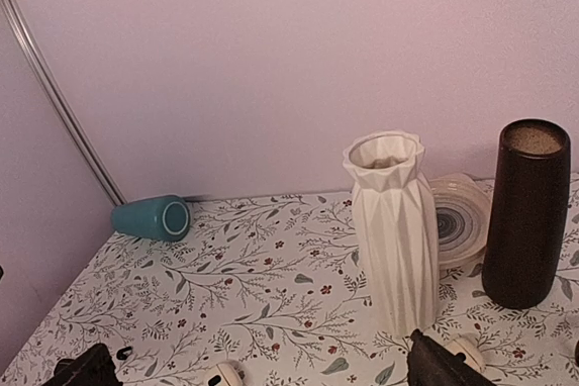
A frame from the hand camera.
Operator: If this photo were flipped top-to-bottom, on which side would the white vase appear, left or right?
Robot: Right.
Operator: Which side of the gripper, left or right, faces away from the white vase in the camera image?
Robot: Left.
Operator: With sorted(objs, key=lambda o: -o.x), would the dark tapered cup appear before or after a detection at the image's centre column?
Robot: Before.
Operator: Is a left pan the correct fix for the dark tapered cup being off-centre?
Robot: No.
